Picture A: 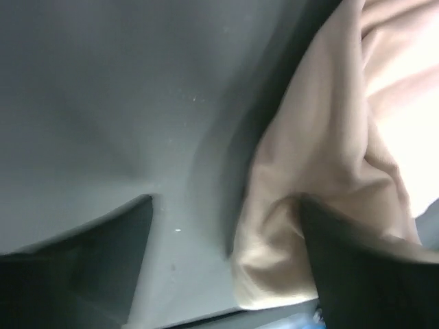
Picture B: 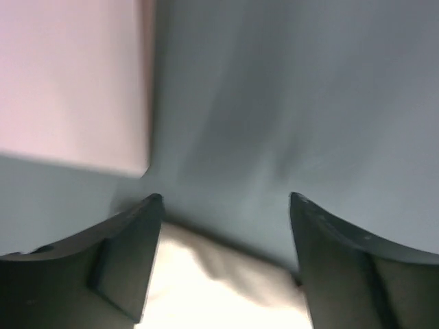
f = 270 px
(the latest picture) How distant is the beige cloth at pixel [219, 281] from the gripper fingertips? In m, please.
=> 0.075 m
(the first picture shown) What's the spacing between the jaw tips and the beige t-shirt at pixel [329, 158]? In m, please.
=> 0.059 m
